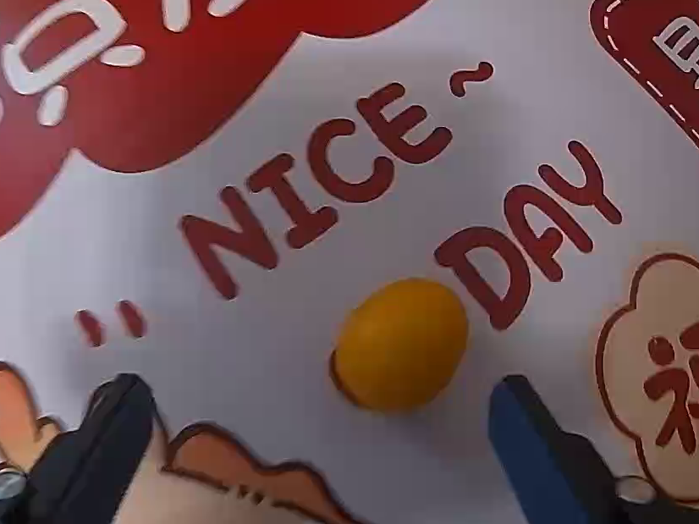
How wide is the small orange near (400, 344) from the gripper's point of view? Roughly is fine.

0.03 metres

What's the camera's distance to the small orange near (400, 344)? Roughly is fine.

0.12 metres

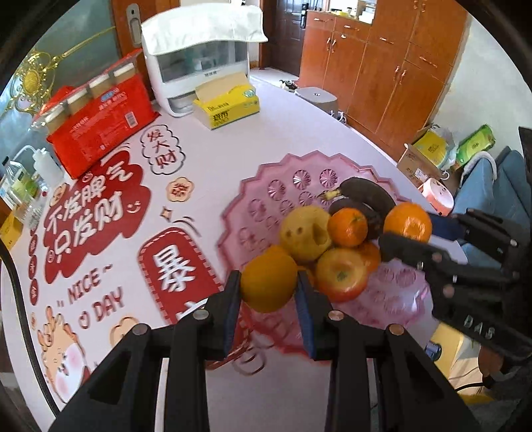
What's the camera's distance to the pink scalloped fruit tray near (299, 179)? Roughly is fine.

0.29 metres

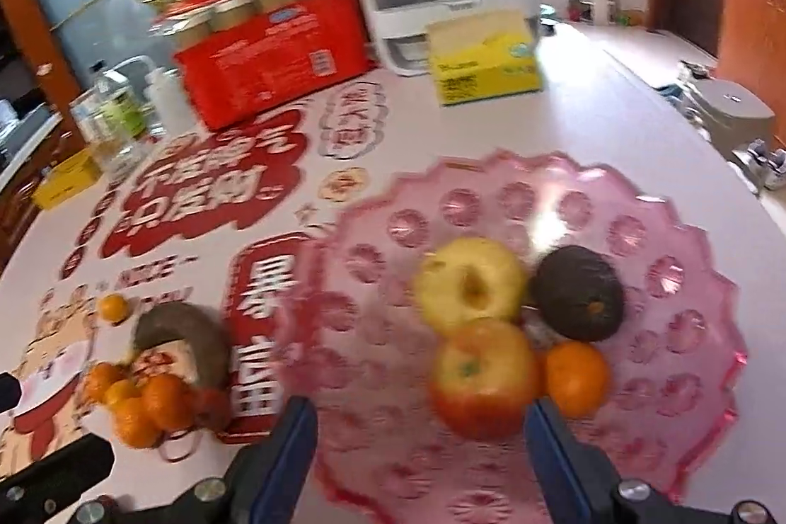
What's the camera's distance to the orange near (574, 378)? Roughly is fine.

0.22 metres

